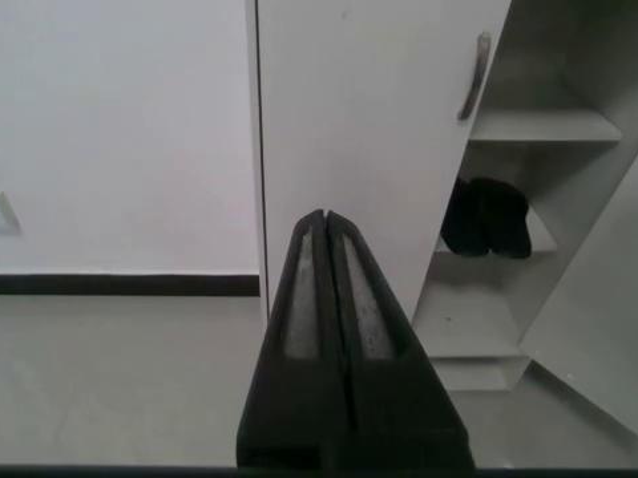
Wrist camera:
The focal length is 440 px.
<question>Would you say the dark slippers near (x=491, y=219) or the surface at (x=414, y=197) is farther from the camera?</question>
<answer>the dark slippers near (x=491, y=219)</answer>
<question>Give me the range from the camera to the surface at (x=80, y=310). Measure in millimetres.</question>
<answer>941 millimetres</answer>
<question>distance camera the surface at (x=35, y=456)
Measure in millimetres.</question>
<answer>710 millimetres</answer>
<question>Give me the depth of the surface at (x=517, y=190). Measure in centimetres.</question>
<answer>74.6 centimetres</answer>
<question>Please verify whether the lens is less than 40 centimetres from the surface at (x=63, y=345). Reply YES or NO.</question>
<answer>NO</answer>
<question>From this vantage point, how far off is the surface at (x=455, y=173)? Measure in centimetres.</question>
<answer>51.2 centimetres</answer>
